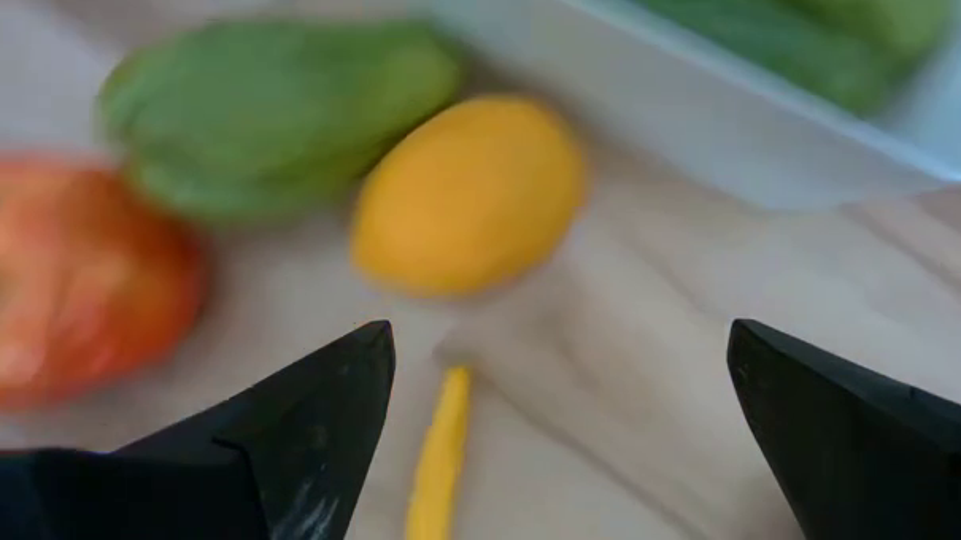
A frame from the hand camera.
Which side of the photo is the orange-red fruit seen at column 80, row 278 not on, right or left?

Right

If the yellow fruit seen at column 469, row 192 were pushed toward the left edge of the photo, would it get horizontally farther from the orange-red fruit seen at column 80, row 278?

No

